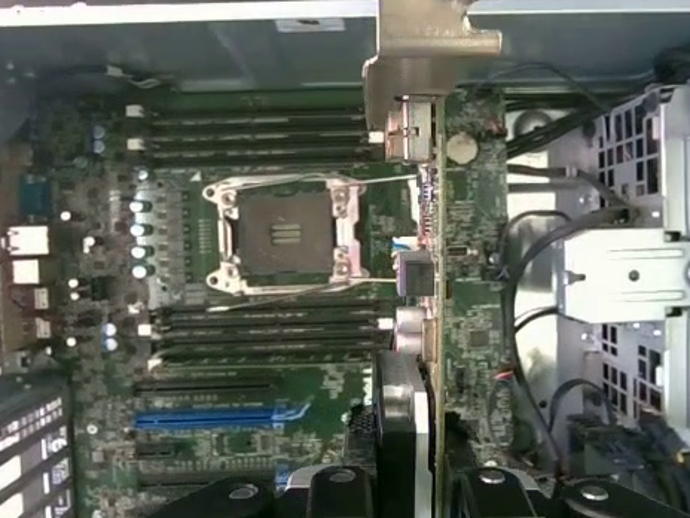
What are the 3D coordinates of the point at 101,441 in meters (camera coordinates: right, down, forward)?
(-0.157, 0.118, 0.389)

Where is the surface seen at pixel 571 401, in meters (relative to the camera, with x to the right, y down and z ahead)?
(0.148, 0.093, 0.373)

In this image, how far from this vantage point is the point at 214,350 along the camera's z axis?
380 mm

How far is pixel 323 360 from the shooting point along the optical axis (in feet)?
1.179

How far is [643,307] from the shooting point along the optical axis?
0.960 feet

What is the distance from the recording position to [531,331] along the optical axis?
0.388 m

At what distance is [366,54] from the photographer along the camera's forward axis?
0.307 meters

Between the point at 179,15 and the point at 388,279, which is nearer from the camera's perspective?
the point at 179,15

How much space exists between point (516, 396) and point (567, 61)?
0.696 ft

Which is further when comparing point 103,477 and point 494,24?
point 103,477

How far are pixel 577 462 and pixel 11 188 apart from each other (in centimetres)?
36.9

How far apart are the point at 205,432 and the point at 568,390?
233 millimetres

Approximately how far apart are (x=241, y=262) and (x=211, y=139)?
8.0cm

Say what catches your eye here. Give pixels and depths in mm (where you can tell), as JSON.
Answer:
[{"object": "gpu", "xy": [424, 265]}, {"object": "green motherboard", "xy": [103, 340], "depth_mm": 385}, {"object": "CPU socket", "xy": [281, 232], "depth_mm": 377}]

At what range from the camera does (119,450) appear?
0.388 meters

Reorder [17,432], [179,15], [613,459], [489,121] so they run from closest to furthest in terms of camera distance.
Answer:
[179,15], [613,459], [17,432], [489,121]

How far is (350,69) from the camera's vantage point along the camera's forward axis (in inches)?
13.11

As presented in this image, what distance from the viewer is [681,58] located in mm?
296
